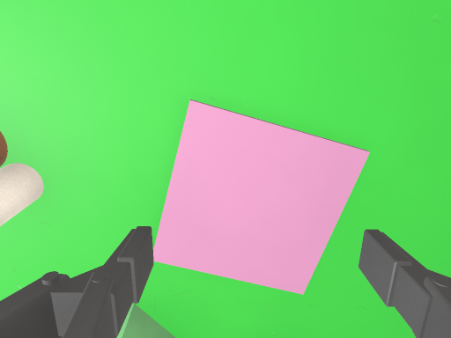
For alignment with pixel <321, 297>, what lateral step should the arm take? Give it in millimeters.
Right: 42 mm
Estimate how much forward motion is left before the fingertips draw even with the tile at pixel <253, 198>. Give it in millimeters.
22 mm
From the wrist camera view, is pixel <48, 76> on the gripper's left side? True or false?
True
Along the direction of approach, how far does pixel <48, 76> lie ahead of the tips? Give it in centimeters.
2.0 cm
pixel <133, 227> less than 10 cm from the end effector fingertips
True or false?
True
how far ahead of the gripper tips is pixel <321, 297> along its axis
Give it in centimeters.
2.9 cm
